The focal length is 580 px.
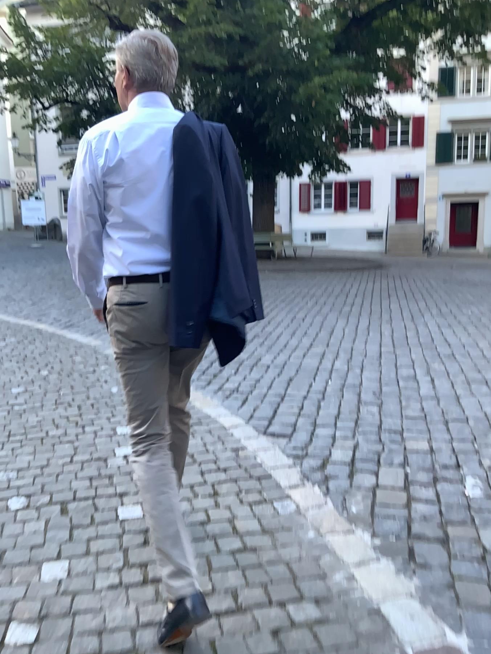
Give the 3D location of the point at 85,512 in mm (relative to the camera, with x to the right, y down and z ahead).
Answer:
(-687, 797, 2523)

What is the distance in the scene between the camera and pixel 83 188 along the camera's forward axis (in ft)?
5.68

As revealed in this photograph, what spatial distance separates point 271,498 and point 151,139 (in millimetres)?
1706

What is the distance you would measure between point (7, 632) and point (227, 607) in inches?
26.9

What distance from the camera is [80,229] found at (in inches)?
69.4

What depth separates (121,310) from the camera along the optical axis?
177 cm

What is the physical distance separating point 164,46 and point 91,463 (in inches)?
81.0

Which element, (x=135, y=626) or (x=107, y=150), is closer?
(x=107, y=150)

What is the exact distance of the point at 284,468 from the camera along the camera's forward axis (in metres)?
3.00

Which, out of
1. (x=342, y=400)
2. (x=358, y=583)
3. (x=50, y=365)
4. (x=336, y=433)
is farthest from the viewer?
(x=50, y=365)

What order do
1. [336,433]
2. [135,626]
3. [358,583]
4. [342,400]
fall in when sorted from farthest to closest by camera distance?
[342,400] > [336,433] > [358,583] > [135,626]

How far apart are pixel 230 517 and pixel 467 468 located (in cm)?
127

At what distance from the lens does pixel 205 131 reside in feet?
5.72

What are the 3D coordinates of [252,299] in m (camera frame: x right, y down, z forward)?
(0.02, -0.08, 1.73)

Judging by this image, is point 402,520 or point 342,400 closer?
point 402,520

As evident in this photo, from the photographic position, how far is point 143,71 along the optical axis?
177 cm

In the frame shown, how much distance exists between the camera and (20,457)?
3.07 m

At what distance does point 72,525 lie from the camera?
2412mm

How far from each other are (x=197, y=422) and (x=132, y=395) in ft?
6.05

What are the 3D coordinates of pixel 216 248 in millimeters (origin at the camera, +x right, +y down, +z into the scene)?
(-85, -233, 1714)

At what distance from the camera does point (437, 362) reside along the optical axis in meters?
4.86

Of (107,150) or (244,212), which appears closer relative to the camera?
(107,150)

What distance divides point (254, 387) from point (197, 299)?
2.71 metres
